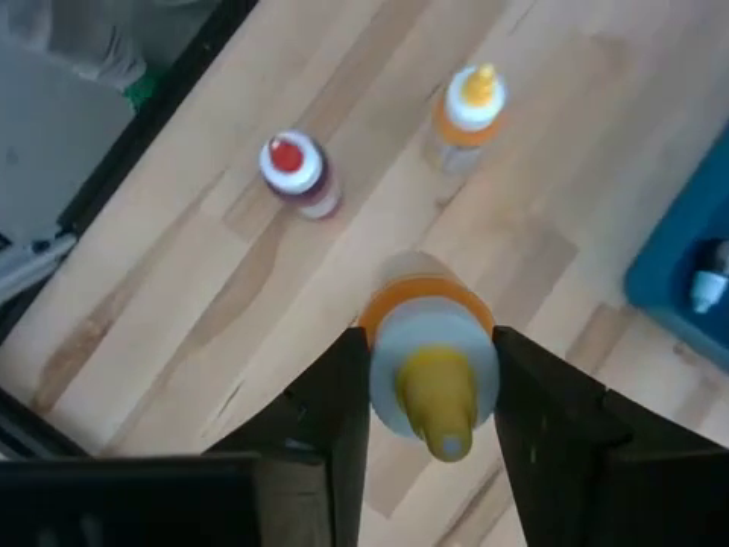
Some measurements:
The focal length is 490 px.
Tell which is farther away: the orange-collared bottle at 430,353 or pixel 18,128.
Answer:
pixel 18,128
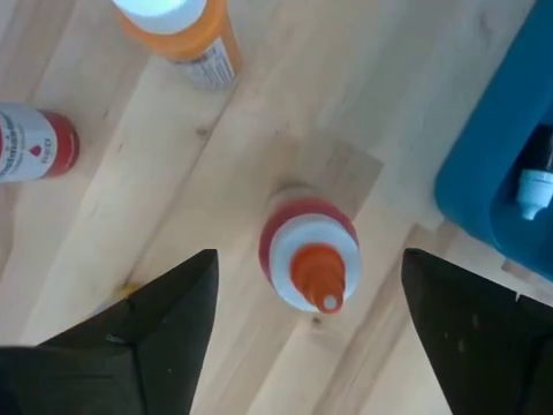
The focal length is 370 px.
Tell which is farther away: the tabletop at 148,231 or the orange-tipped bottle at 310,256.
Answer:
the tabletop
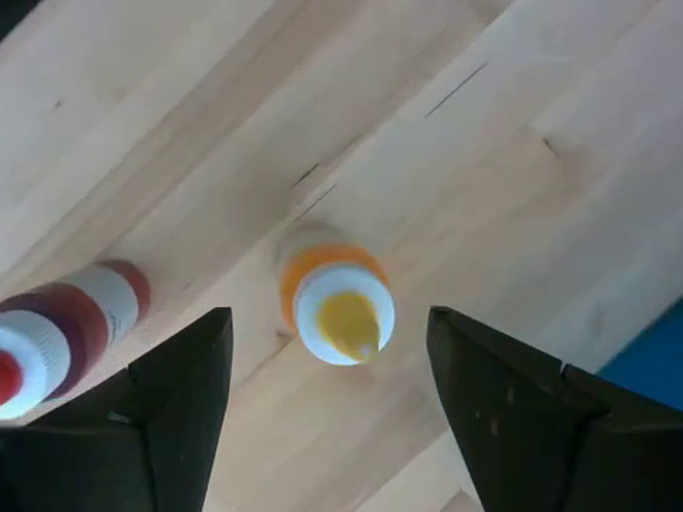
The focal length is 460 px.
Tell which is farther away: the woodgrain bench at 527,128 or the upright yellow food coloring bottle at 333,307.
Answer:
the woodgrain bench
